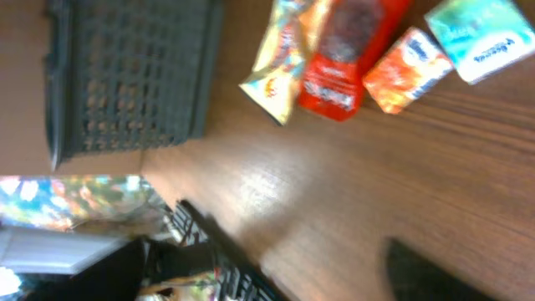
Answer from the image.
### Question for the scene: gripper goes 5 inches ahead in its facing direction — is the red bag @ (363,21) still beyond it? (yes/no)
Yes.

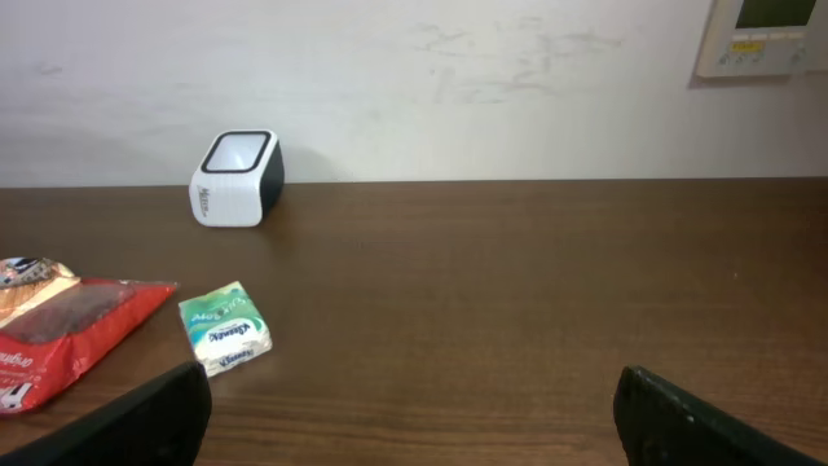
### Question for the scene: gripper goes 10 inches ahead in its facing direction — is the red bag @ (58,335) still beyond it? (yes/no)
No.

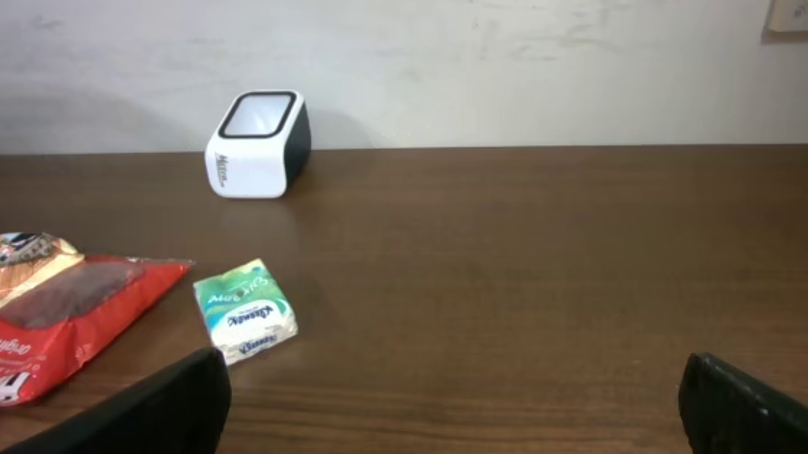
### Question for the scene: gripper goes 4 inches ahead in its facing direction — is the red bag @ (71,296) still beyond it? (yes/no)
Yes.

